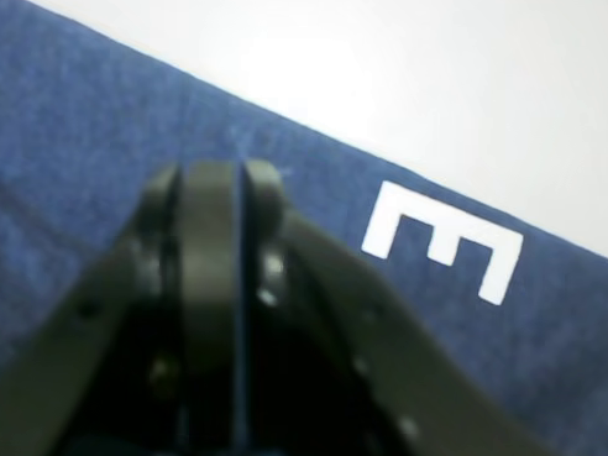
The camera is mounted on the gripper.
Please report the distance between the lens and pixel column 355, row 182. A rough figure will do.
Approximately 16 centimeters
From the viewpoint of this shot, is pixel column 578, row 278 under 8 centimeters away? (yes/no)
No
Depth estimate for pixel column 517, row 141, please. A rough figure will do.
Approximately 17 centimeters
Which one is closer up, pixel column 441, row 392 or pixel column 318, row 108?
Pixel column 441, row 392
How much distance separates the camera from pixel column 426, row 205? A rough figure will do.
Approximately 16 centimeters
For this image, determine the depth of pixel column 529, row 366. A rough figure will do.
Approximately 16 centimeters
